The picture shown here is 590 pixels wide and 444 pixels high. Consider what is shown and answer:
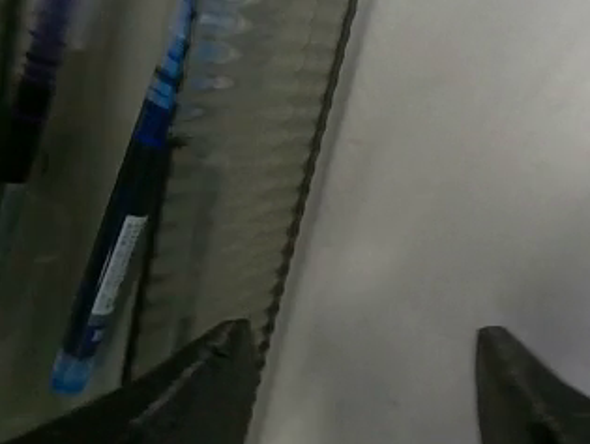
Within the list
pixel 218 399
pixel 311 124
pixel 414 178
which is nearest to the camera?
pixel 218 399

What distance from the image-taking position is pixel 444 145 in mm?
149

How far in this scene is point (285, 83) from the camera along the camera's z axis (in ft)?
0.558

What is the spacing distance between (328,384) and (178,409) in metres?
0.078

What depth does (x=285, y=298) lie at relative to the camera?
0.600ft

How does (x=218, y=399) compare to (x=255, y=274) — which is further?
(x=255, y=274)

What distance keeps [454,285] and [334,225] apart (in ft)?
0.102

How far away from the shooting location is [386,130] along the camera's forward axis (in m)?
0.155

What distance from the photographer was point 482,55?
145mm

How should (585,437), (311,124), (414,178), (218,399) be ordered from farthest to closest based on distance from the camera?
(311,124), (414,178), (218,399), (585,437)

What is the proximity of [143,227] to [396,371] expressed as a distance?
66 mm

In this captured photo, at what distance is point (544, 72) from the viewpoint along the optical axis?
0.138m

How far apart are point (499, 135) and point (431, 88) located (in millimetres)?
17

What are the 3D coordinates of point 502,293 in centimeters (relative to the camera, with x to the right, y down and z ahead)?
(4.2, 1.4, 14.5)

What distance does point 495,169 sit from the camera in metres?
0.144

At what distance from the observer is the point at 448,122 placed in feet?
0.487

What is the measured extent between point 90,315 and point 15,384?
2.0cm

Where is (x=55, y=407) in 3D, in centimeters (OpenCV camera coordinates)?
(-5.3, 4.2, 17.0)

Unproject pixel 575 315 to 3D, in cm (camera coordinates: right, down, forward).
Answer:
(5.5, 1.8, 13.8)

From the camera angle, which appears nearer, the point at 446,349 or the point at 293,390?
the point at 446,349

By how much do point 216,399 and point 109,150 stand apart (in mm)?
64

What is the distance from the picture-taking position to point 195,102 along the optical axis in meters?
0.169
